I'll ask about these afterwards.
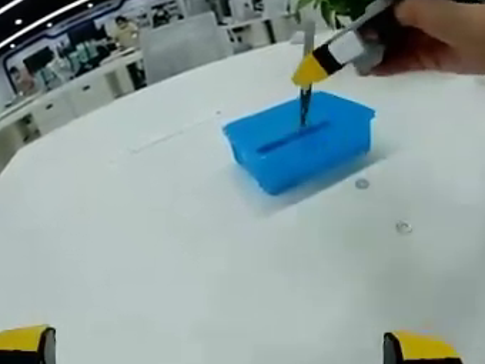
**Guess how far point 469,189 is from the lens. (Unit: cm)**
26.9

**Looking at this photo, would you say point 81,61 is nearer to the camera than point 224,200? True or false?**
false

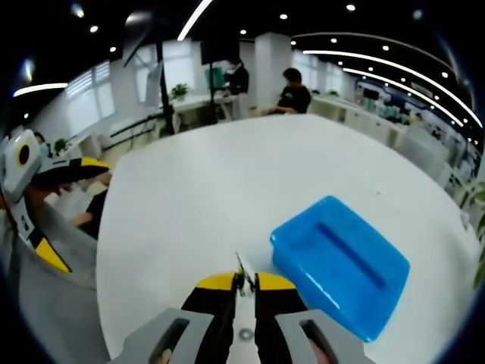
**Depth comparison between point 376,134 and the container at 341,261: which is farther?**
point 376,134

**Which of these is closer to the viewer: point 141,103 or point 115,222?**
point 115,222

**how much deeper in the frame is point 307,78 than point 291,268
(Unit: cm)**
367.8

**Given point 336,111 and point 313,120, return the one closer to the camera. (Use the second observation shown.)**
point 313,120

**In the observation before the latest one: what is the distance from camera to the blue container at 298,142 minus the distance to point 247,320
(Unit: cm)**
9.7

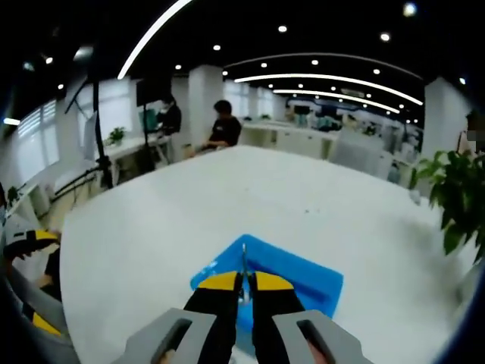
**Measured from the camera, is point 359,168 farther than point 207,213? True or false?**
true

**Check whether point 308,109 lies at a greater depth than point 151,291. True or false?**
true

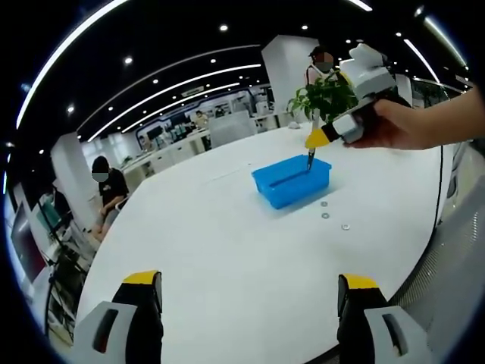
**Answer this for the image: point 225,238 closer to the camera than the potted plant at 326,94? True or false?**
true

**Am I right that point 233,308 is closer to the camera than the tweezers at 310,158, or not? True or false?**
true

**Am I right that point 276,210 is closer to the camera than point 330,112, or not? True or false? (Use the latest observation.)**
true

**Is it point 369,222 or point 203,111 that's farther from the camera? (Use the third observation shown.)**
point 203,111

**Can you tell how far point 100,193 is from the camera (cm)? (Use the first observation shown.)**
45.9

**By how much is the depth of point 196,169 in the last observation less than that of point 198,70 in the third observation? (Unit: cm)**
211.1

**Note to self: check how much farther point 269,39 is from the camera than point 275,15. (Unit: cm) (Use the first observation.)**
48.9

